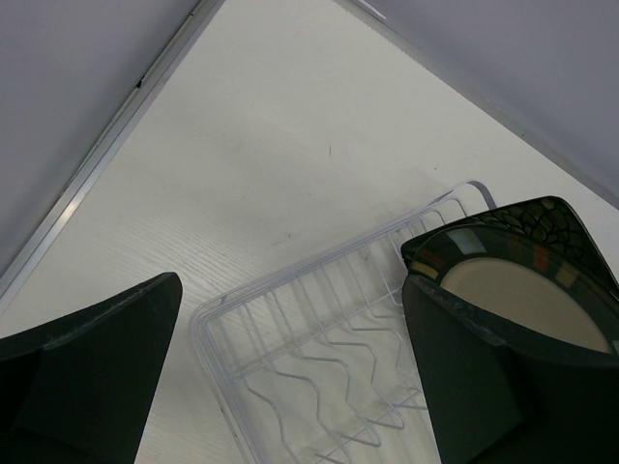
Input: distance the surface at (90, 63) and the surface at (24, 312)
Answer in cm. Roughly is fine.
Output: Around 22 cm.
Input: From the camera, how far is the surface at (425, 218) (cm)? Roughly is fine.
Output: Maybe 47 cm.
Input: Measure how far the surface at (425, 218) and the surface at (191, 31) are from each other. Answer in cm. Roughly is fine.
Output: About 35 cm, straight-line.
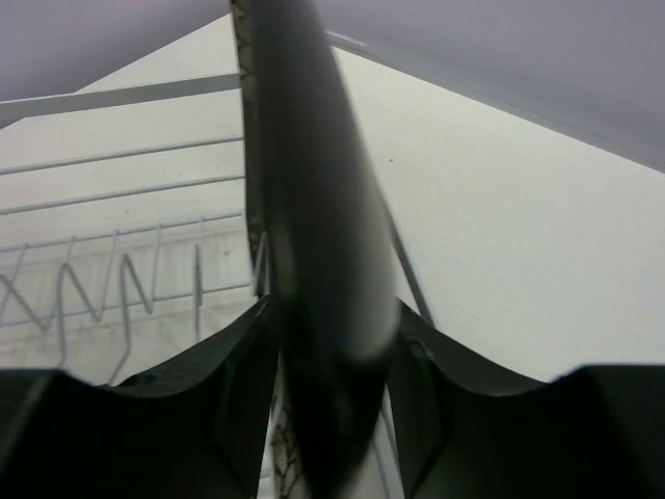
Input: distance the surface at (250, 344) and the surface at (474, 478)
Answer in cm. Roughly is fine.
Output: Around 6 cm.
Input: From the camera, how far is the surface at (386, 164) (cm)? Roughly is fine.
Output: Maybe 35 cm.
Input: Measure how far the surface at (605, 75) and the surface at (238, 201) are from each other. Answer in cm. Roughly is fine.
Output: About 34 cm, straight-line.
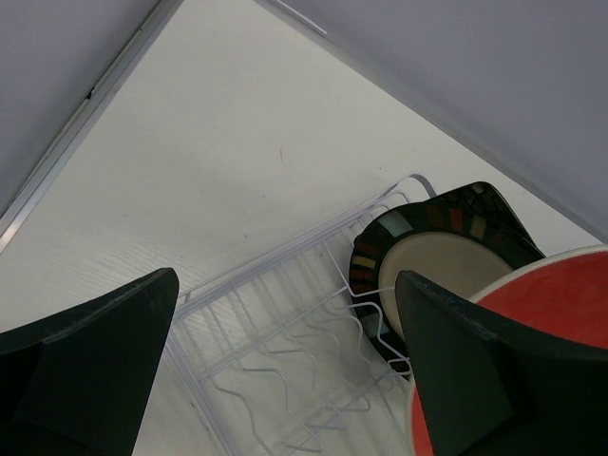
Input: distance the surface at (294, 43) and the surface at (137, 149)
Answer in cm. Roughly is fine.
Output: Around 27 cm.
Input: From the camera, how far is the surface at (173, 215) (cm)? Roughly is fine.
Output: Maybe 39 cm.
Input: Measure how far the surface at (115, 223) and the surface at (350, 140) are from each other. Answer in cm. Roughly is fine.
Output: About 31 cm, straight-line.
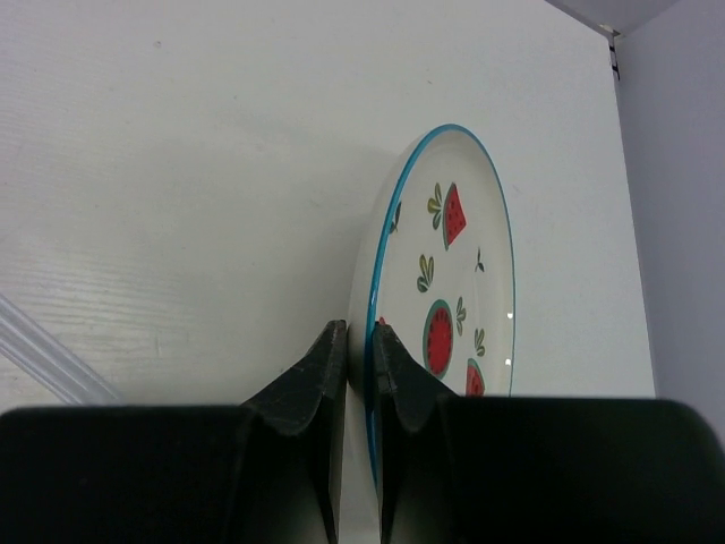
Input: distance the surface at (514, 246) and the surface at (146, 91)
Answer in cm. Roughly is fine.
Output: Around 30 cm.
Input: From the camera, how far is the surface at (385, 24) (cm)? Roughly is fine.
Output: Maybe 36 cm.
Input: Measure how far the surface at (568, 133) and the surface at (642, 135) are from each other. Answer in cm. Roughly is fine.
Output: About 17 cm, straight-line.
